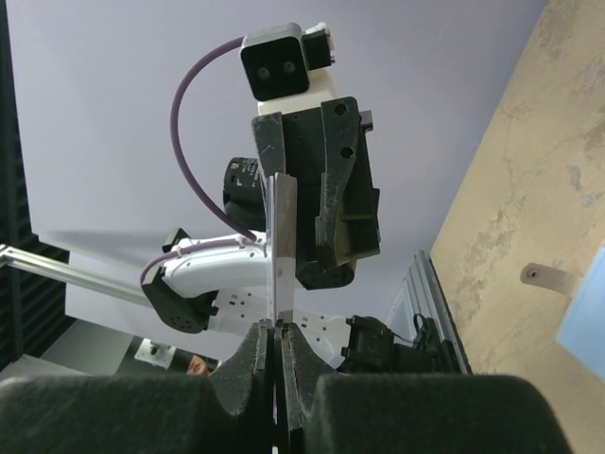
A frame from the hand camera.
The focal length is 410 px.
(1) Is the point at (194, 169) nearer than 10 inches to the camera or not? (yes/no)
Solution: No.
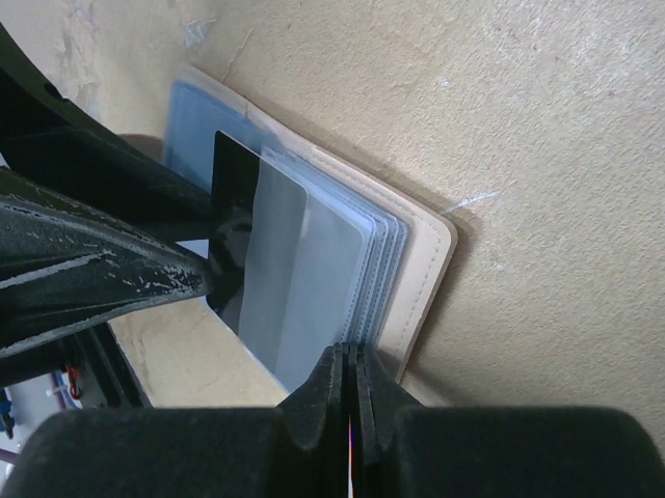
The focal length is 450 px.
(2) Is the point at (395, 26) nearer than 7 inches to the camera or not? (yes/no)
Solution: Yes.
